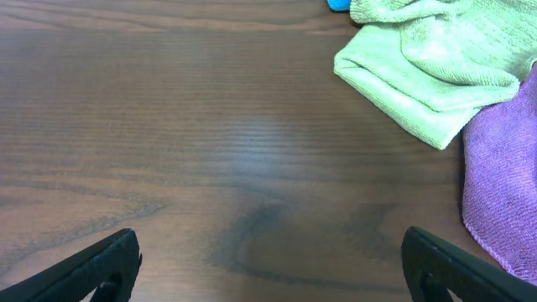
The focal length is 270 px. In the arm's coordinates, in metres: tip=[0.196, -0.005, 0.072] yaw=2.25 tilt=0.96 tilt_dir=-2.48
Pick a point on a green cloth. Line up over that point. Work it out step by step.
Green cloth: pixel (437, 59)
Spot straight below the gripper: (261, 275)
Offset right in the image: about 0.151 m
Offset up in the image: about 0.171 m
Image right, in the arm's axes = (cos(yaw), sin(yaw)) = (cos(2.25), sin(2.25)) = (-0.628, 0.778)
Image up, in the arm's axes = (-sin(yaw), cos(yaw)) = (-0.778, -0.628)
Move = offset right * image right + offset up * image up = 0.151 * (-0.628, 0.778) + 0.171 * (-0.778, -0.628) = (-0.228, 0.010) m
Target = tip + move = (0.196, -0.005) + (-0.228, 0.010) = (-0.032, 0.005) m
Length of the move = sqrt((-0.228)^2 + 0.010^2) = 0.228 m
Lined up before the move (within 0.02 m)? 0.228 >= 0.02, so no
